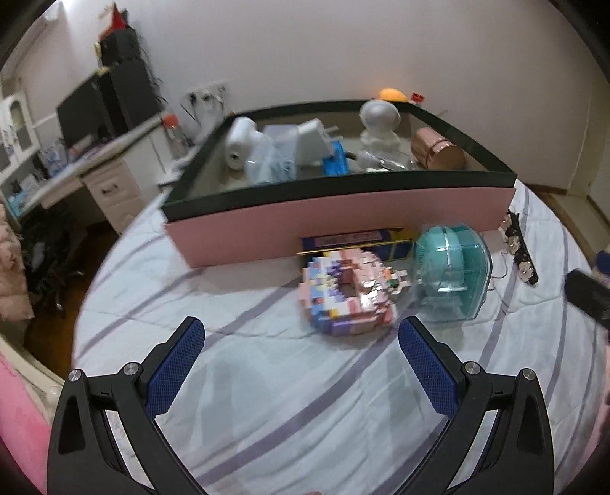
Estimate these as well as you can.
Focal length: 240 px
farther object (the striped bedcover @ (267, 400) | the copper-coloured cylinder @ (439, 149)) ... the copper-coloured cylinder
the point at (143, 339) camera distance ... 12.8 centimeters
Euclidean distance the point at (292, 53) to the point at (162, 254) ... 120.7 centimeters
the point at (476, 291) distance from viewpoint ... 9.6 centimeters
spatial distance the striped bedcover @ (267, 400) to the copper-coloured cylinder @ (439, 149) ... 25.4 centimeters
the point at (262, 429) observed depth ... 9.0 centimeters
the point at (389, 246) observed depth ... 14.9 centimeters
